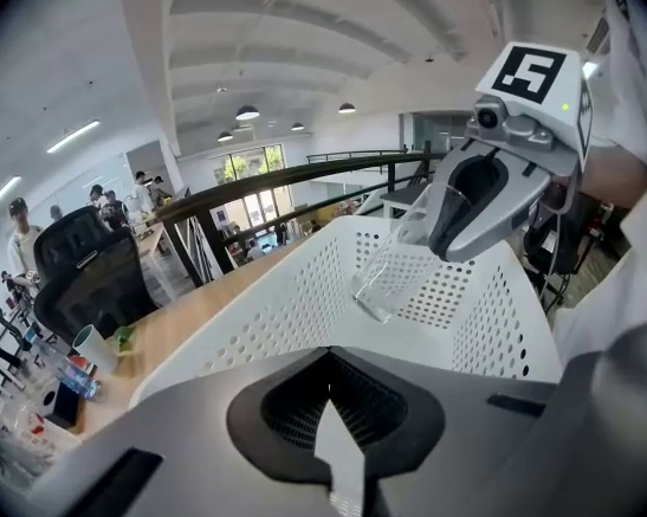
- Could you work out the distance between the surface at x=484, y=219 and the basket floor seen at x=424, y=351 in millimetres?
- 276mm
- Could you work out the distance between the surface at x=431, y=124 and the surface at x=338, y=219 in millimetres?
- 7640mm
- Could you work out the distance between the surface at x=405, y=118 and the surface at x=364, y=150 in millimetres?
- 1759mm
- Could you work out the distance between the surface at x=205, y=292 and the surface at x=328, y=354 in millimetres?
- 561mm
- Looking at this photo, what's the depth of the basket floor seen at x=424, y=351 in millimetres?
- 277mm
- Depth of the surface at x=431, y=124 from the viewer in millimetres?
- 4927mm
